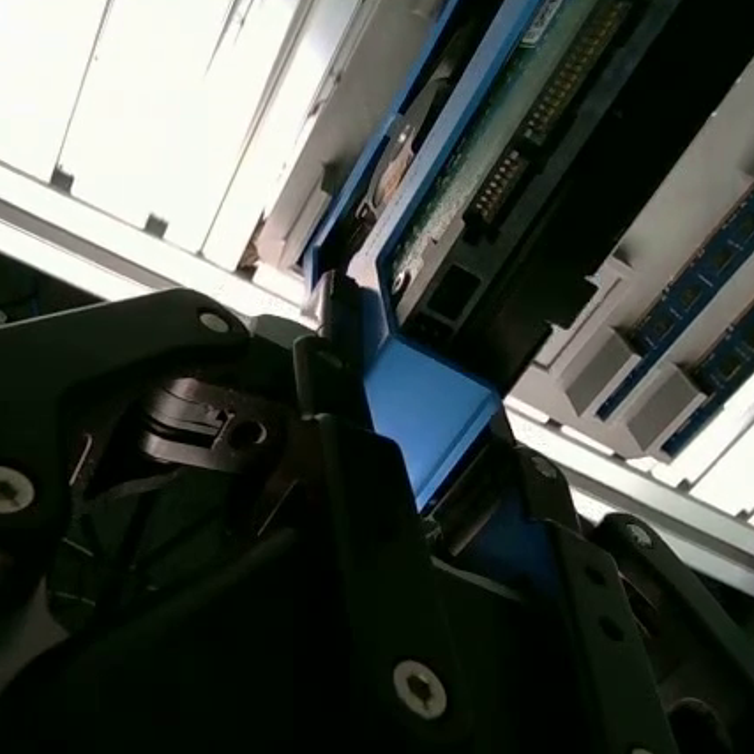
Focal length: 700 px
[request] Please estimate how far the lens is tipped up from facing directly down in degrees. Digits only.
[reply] 28
